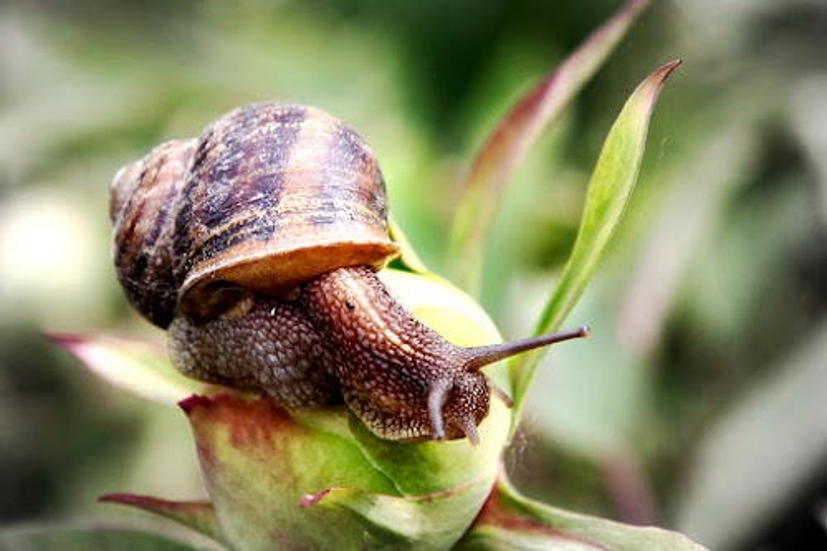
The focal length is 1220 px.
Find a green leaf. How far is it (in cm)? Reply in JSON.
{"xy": [599, 214], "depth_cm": 12.2}
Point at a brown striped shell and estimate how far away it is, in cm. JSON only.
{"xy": [247, 209], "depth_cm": 13.1}
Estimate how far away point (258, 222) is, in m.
0.131
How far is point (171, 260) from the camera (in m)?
0.139
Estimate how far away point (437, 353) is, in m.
0.126
